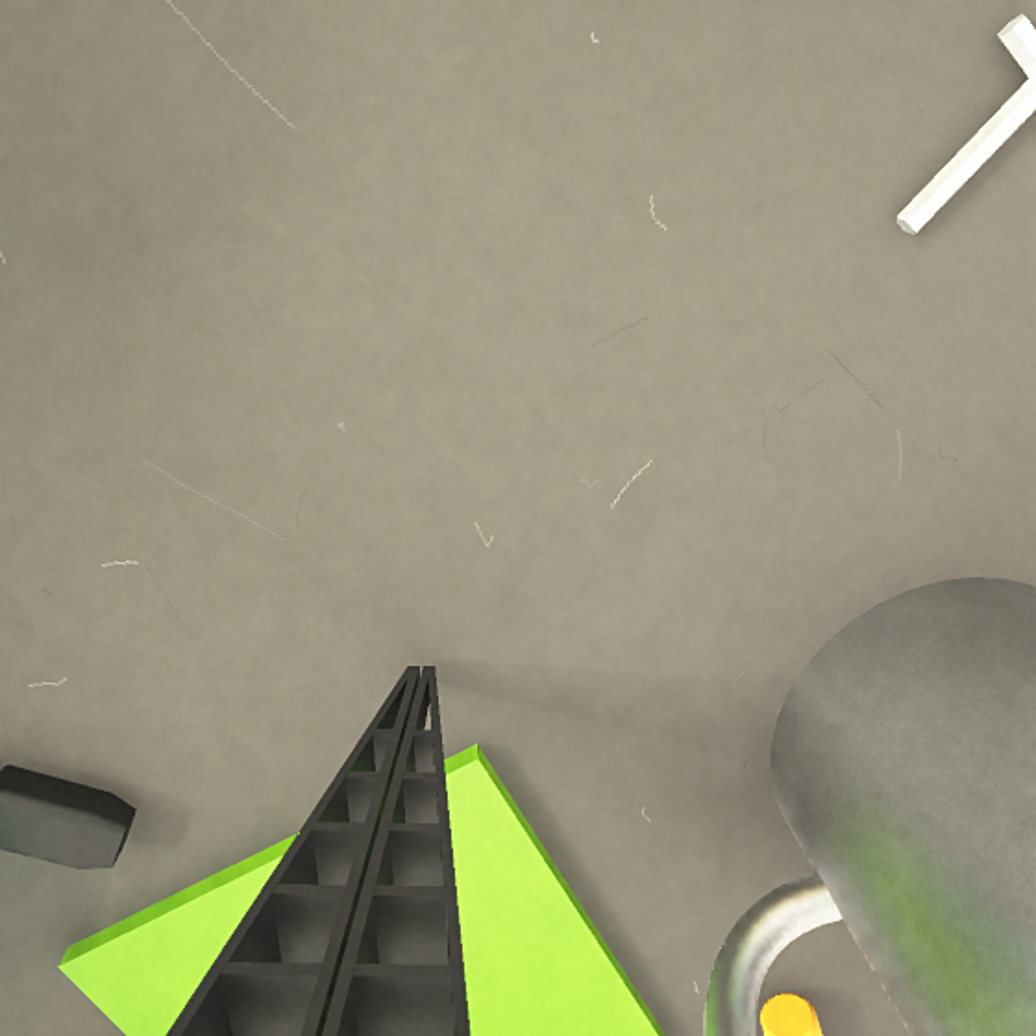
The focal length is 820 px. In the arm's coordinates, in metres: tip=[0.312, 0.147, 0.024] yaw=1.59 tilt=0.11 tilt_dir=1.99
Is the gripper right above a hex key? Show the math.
Hex key: pixel (986, 137)
Spot straight below the gripper: (422, 667)
Error right in the image ≈ 0.103 m
Error up in the image ≈ 0.103 m
Image right, in the arm's axes = (cos(yaw), sin(yaw)) = (cos(1.59), sin(1.59)) = (-0.019, 1.000)
Image up, in the arm's axes = (-sin(yaw), cos(yaw)) = (-1.000, -0.019)
Move = error right · image right + error up · image up = 0.103 · (-0.019, 1.000) + 0.103 · (-1.000, -0.019) = (-0.105, 0.101) m
New position = tip + move = (0.312, 0.147) + (-0.105, 0.101) = (0.207, 0.248) m
Distance to move = √((-0.105)² + 0.101²) = 0.146 m
Lined up (within 0.02 m)? 0.146 ≥ 0.02, so no
